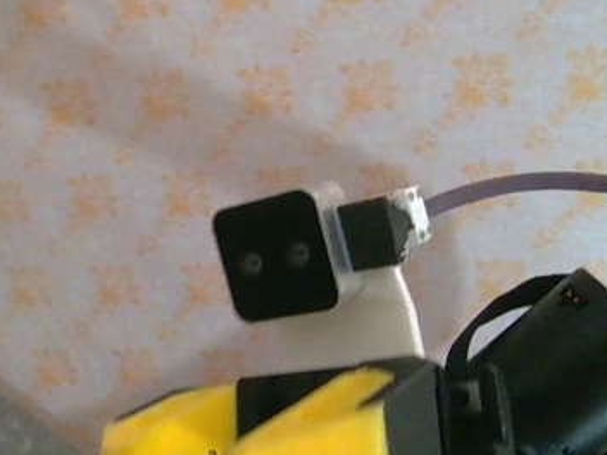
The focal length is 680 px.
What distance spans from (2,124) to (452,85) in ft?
1.39

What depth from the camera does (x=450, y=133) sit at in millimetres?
636

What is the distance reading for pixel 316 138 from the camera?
2.098 ft

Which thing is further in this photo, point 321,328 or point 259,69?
point 259,69

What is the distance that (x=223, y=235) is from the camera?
9.15 inches

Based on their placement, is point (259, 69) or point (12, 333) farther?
point (12, 333)

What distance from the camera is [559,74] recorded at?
2.036 ft

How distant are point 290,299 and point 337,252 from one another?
2.2cm

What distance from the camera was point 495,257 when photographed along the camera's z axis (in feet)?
2.19

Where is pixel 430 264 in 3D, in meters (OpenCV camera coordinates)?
(0.119, 0.036, 0.672)

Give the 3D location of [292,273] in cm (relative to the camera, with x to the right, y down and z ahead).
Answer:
(-0.4, 1.5, 22.5)

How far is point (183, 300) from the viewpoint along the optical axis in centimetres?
68.4

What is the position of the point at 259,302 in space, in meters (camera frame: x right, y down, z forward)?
(-0.015, 0.026, 0.231)

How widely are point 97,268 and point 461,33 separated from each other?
1.336 ft

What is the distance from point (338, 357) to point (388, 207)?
52 millimetres

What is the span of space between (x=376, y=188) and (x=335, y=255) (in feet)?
1.43

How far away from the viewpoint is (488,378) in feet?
0.66

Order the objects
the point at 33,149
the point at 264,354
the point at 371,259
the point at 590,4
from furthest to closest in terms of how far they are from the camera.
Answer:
the point at 264,354 > the point at 33,149 > the point at 590,4 > the point at 371,259

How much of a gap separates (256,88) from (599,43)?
0.29 metres

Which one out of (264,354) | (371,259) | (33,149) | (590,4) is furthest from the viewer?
(264,354)

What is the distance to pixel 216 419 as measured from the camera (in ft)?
0.66

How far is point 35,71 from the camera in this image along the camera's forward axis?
0.63 m
